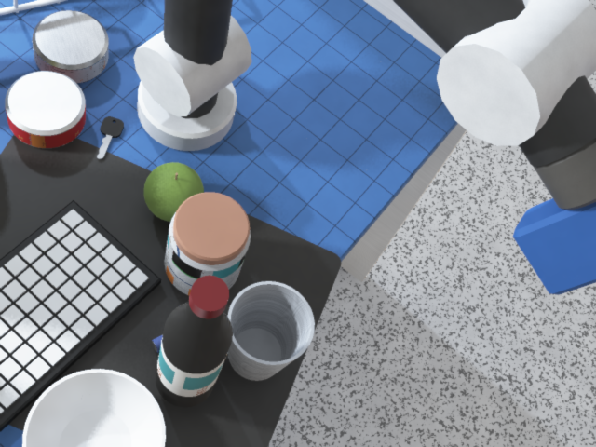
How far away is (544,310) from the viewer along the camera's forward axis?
173.2 centimetres

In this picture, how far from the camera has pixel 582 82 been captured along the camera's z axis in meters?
0.615

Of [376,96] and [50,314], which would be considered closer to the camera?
[50,314]

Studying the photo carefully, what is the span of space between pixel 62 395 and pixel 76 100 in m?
0.328

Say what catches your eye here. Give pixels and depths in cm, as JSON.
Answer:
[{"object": "bottle", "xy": [195, 345], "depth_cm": 71.5}, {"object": "can", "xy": [71, 45], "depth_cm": 97.9}, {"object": "key", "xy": [110, 133], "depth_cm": 97.3}]

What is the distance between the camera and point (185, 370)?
0.748 meters

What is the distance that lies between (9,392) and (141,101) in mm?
349

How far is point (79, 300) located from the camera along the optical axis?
2.839ft

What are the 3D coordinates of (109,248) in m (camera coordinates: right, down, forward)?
(-0.197, 0.026, 0.897)

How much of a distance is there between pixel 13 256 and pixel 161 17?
0.367 meters

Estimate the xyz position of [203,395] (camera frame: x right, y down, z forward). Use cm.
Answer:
(-9.2, 16.7, 83.4)

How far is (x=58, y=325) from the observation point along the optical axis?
84.9cm

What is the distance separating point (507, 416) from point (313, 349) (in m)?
0.387

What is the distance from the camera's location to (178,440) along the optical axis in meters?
0.840

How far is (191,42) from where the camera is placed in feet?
2.792

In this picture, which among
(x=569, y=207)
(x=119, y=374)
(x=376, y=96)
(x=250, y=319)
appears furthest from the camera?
(x=376, y=96)

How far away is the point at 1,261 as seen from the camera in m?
0.870

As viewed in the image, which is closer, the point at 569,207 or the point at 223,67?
the point at 569,207
